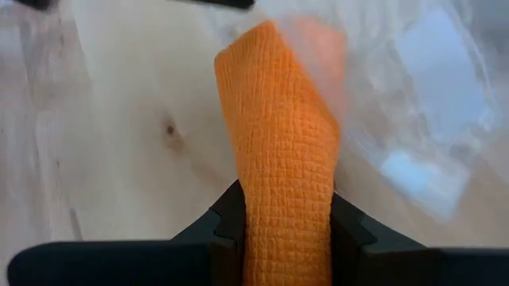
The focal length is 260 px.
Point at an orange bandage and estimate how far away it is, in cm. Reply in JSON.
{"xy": [282, 143], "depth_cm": 7.7}
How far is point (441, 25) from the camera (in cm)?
15.0
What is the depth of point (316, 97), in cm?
8.6
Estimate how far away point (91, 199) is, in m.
0.147
